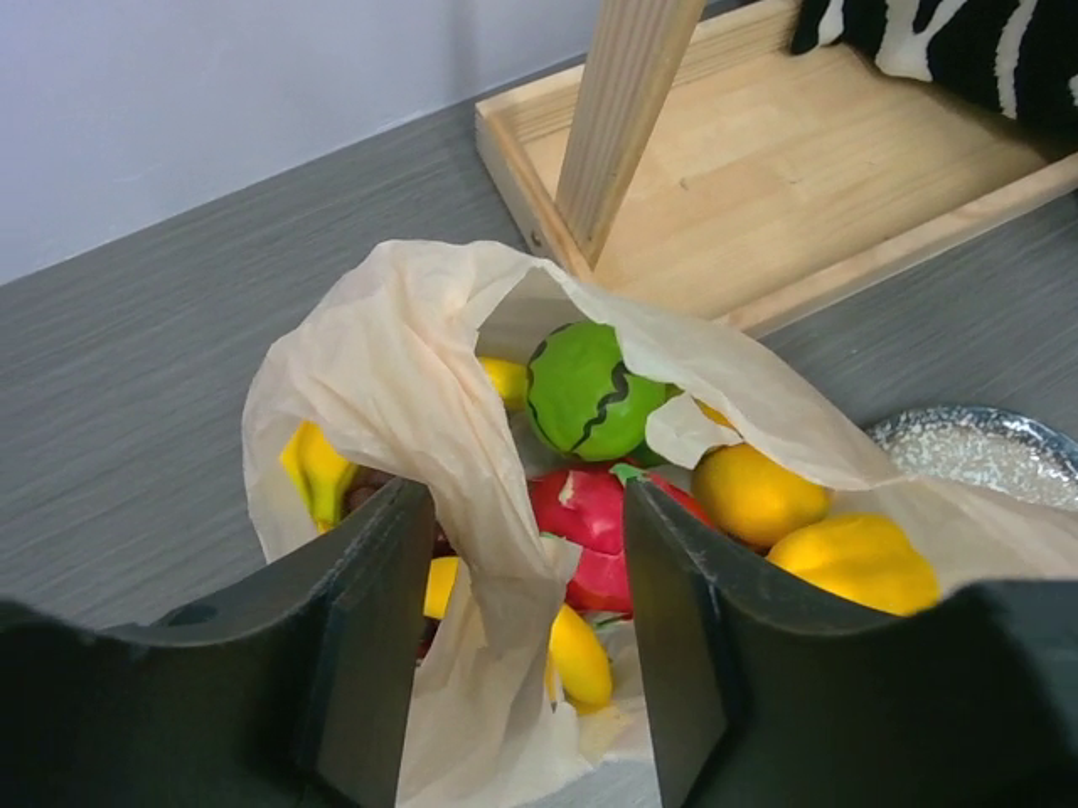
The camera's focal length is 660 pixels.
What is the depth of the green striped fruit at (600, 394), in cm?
35.2
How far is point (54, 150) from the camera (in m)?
0.397
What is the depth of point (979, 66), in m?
0.516
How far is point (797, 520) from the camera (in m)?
0.372
